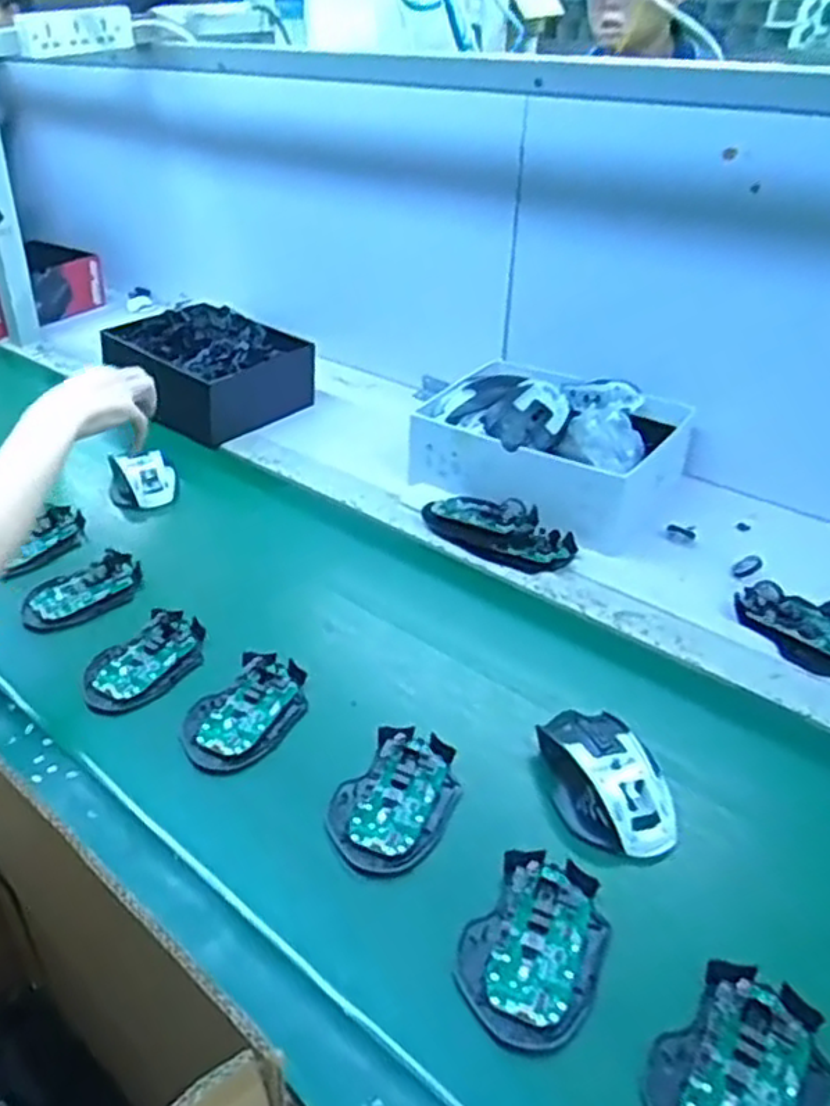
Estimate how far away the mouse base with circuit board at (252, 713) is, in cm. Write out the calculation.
Endpoints: (296, 664), (194, 766)
Real span ≈ 11.2 cm
Span in the image = √((296 - 194)² + (766 - 664)²) = 144 px
Focal length ≈ 870 px
Distance = focal length × real span / span in the image = 870 × 11.2 / 144 = 67.7 cm
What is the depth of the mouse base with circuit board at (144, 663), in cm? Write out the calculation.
Endpoints: (89, 709), (200, 622)
Real span ≈ 11.7 cm
Span in the image = √((200 - 89)² + (709 - 622)²) = 141 px
Distance = focal length × real span / span in the image = 870 × 11.7 / 141 = 72.2 cm
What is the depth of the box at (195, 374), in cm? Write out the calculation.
Endpoints: (102, 358), (315, 358)
Real span ≈ 28.0 cm
Span in the image = 315 - 102 = 213 px
Distance = focal length × real span / span in the image = 870 × 28.0 / 213 = 114.4 cm
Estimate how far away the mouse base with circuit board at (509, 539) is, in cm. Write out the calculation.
Endpoints: (424, 505), (576, 556)
Real span ≈ 15.9 cm
Span in the image = √((576 - 424)² + (556 - 505)²) = 160 px
Distance = focal length × real span / span in the image = 870 × 15.9 / 160 = 86.5 cm
